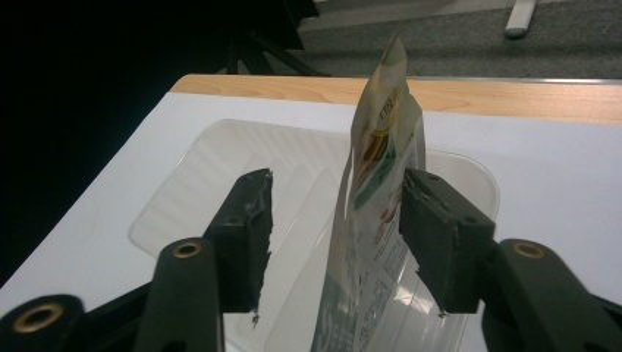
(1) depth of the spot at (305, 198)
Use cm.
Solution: Roughly 25.8 cm
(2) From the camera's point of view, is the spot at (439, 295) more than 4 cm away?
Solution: Yes
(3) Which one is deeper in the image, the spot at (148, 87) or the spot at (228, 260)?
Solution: The spot at (148, 87)
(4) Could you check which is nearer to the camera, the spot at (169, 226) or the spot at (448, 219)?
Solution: The spot at (448, 219)
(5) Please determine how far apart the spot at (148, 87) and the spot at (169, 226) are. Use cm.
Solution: Roughly 80.5 cm
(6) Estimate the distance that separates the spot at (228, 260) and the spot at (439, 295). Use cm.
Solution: Roughly 5.2 cm
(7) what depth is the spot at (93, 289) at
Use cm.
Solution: Roughly 35.8 cm
